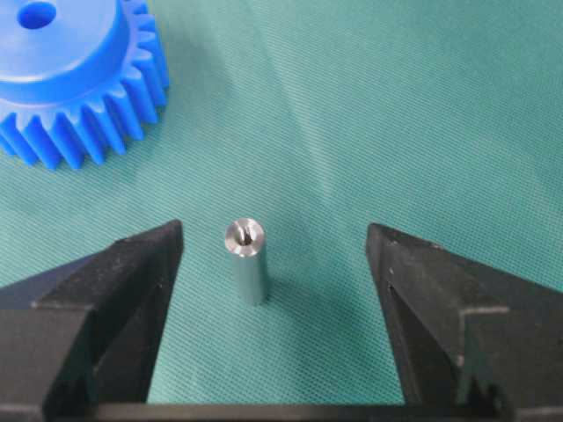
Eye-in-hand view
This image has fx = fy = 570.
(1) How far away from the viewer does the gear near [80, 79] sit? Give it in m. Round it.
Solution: approximately 0.20m
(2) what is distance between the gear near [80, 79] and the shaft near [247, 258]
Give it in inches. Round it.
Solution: approximately 4in
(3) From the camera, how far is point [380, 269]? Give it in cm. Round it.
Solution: approximately 15cm
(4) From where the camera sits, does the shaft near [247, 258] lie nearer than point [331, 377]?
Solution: yes
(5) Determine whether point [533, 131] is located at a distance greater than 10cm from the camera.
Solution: yes
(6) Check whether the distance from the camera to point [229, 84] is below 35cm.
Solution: yes
